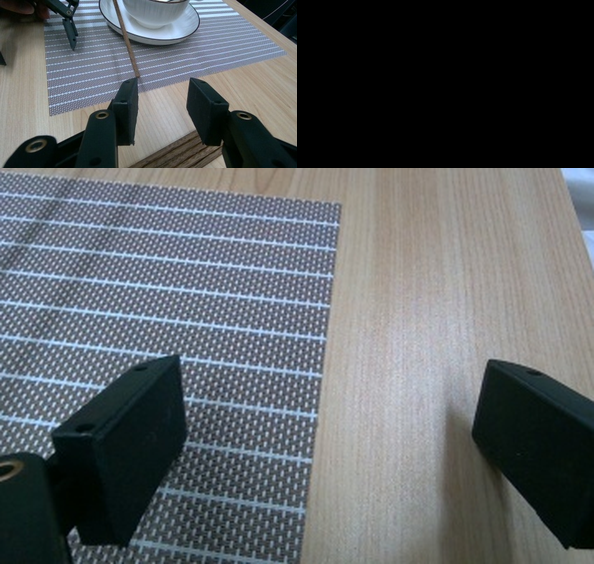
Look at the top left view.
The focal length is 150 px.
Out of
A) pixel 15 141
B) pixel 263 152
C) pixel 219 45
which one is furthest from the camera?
pixel 219 45

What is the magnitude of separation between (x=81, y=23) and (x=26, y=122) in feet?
0.598

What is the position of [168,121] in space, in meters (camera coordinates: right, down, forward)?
(0.024, 0.045, 0.183)

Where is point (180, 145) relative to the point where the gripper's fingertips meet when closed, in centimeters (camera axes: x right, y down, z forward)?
(2.7, 6.1, 5.3)

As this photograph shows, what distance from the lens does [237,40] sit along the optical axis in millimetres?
318

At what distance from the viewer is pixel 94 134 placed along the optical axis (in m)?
0.059

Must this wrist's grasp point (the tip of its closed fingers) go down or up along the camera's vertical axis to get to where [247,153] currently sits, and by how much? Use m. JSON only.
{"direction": "down", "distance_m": 0.018}

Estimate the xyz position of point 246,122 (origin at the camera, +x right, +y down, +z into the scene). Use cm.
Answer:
(4.1, 1.6, 6.4)

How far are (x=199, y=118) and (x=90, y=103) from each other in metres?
0.135

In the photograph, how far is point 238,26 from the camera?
0.356m

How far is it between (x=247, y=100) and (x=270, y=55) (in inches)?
6.08

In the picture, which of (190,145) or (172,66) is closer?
(190,145)

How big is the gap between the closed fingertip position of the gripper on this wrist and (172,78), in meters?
0.116

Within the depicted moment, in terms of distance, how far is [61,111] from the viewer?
16.8 centimetres

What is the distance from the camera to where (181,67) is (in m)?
0.240

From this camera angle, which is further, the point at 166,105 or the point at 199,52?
the point at 199,52

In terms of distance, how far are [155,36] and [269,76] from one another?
0.213 m

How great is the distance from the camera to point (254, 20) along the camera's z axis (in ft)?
1.283

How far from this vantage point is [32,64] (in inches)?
7.82

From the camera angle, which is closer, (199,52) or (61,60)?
(61,60)

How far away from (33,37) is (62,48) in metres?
0.048

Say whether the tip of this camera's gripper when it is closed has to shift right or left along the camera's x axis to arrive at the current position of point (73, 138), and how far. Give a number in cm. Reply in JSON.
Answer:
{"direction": "left", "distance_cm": 4.1}

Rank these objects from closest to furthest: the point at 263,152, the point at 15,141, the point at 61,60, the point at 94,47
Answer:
the point at 263,152 < the point at 15,141 < the point at 61,60 < the point at 94,47

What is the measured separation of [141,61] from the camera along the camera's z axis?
0.234 metres

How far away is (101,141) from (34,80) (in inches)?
7.08

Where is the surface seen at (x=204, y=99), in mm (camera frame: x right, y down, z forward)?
(29, 8, 78)

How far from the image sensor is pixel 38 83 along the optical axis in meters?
0.184
